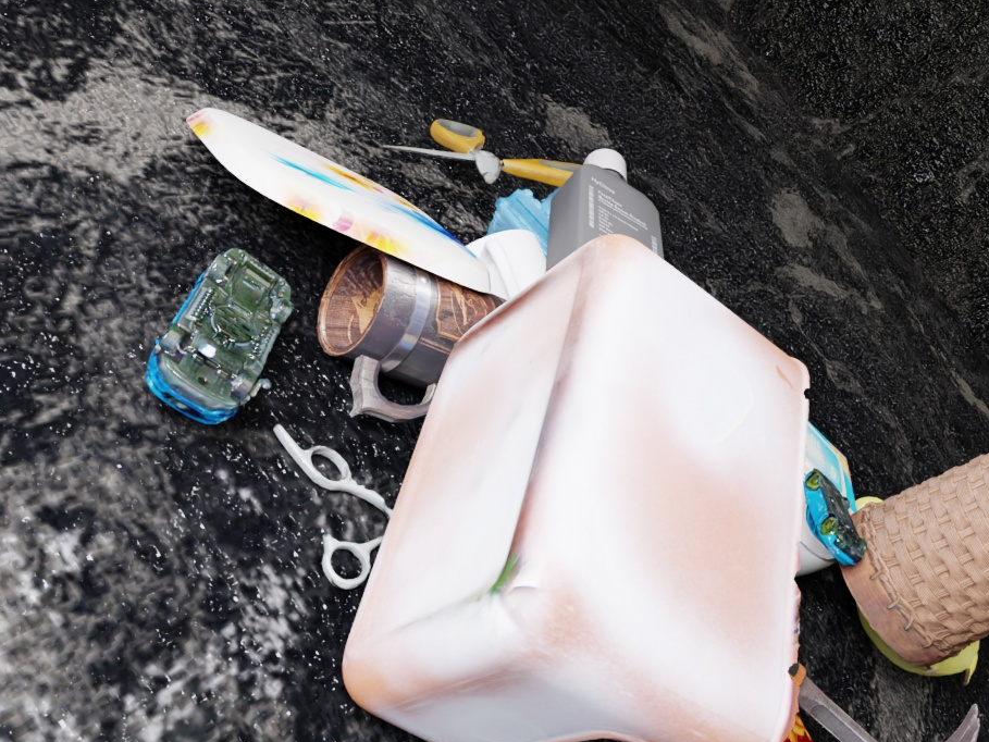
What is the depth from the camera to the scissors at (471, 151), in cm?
85.4
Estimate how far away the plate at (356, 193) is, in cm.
65.3
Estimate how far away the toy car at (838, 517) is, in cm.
86.8
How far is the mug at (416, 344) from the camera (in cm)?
64.2
